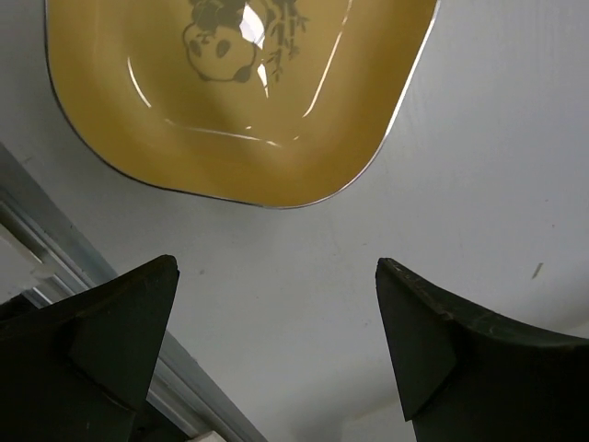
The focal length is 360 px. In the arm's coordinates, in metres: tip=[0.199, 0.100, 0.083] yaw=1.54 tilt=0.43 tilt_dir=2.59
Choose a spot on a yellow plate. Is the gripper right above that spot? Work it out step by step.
Yellow plate: at (256, 101)
Spot straight below the gripper: (251, 191)
Gap right in the picture ≈ 0.004 m
Gap up in the picture ≈ 0.051 m
Picture right, in the arm's axes = (cos(yaw), sin(yaw)) = (cos(1.54), sin(1.54)) = (0.031, 1.000)
Picture up, in the arm's axes = (-sin(yaw), cos(yaw)) = (-1.000, 0.031)
Move = gap right * picture right + gap up * picture up = 0.004 * (0.031, 1.000) + 0.051 * (-1.000, 0.031) = (-0.051, 0.006) m
Goal = tip + move = (0.199, 0.100) + (-0.051, 0.006) = (0.148, 0.106) m
Length of the move = sqrt((-0.051)^2 + 0.006^2) = 0.051 m
Lined up (within 0.02 m)? 0.051 >= 0.02, so no
